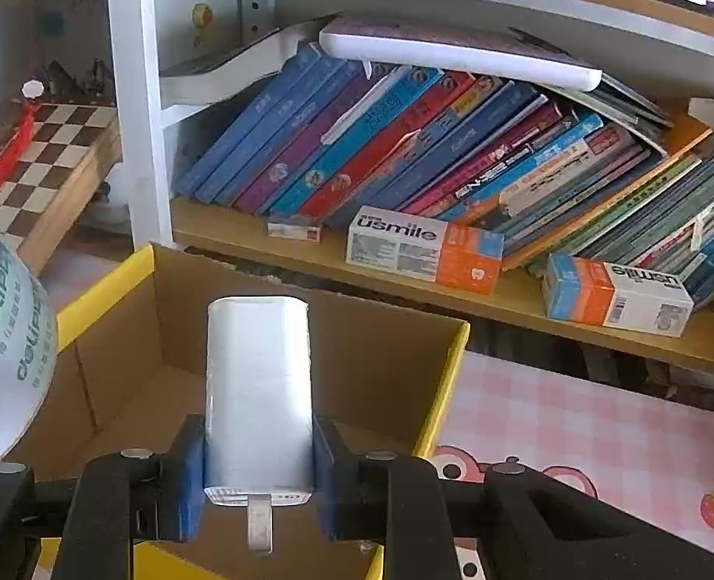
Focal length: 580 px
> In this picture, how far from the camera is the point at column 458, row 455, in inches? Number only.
17
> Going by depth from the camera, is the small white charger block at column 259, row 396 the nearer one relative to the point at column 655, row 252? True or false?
True.
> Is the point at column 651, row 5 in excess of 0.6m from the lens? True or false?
False.
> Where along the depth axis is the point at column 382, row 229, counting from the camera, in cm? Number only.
54
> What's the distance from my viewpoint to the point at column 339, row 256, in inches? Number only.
22
